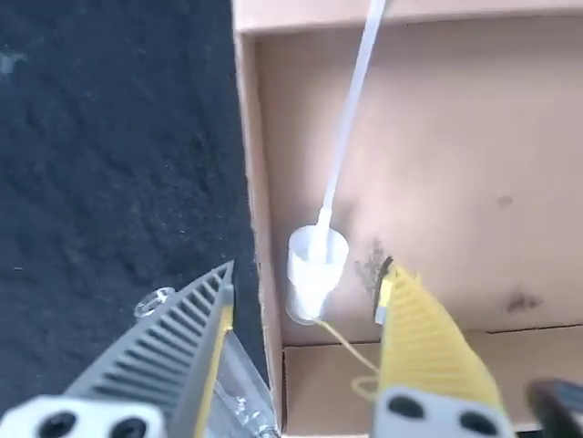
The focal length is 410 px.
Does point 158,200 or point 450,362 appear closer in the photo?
point 450,362

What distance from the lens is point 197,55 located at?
0.155m

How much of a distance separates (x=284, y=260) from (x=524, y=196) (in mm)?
107

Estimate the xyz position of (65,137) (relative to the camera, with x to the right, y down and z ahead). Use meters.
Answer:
(-0.087, -0.031, 0.168)

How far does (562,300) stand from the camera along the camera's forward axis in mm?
196

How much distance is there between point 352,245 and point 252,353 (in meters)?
0.076

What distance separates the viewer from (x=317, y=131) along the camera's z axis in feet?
0.543

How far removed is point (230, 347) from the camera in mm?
206

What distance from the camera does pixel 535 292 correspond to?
7.67 inches

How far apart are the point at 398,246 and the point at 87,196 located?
0.451 ft

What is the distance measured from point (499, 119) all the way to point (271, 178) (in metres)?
0.093

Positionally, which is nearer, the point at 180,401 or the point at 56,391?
the point at 180,401

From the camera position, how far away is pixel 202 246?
18.7 cm

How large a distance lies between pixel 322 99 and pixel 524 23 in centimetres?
7.6

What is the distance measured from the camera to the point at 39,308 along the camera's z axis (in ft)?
0.659

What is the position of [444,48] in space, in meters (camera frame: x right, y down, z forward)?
(0.060, -0.060, 0.153)

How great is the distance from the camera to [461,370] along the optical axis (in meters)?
0.086

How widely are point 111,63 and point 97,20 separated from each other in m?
0.015

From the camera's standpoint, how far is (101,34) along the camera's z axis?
152 millimetres

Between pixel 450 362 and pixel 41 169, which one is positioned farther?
pixel 41 169

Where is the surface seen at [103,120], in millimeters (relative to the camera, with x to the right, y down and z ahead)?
(-70, -37, 165)

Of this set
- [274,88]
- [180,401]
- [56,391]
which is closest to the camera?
[180,401]

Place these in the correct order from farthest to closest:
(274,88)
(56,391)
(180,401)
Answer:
(56,391)
(274,88)
(180,401)
